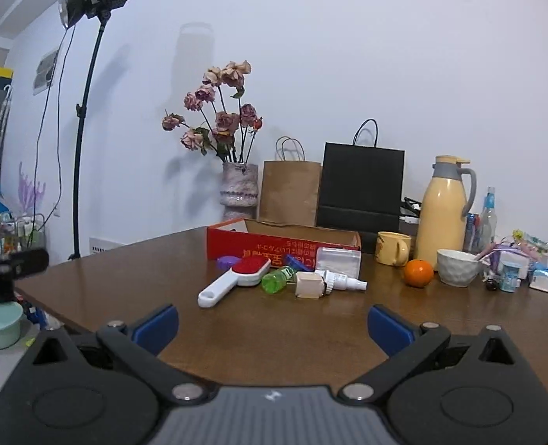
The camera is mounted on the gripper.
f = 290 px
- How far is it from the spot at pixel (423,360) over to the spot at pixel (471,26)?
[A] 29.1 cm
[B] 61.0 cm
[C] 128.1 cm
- [C]
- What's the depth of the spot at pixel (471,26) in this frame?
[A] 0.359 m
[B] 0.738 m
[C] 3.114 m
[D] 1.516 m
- [B]
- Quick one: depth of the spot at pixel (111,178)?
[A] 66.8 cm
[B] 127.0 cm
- [B]
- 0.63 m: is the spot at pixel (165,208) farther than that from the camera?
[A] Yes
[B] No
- [A]
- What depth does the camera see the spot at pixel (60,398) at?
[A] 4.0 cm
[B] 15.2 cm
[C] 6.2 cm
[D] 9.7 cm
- [A]
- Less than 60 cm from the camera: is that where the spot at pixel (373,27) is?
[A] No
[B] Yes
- [A]
